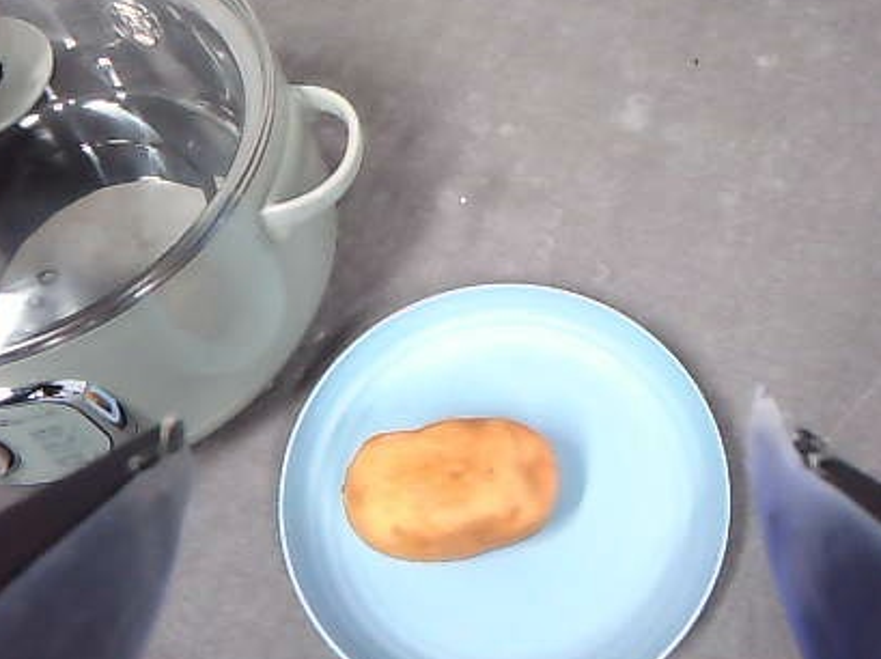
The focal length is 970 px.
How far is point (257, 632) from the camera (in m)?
0.43
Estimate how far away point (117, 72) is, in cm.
51.2
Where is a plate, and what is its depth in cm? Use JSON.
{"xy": [632, 414], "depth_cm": 46.2}
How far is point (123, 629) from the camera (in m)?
0.11
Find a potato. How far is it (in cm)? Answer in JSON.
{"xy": [453, 487], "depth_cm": 39.9}
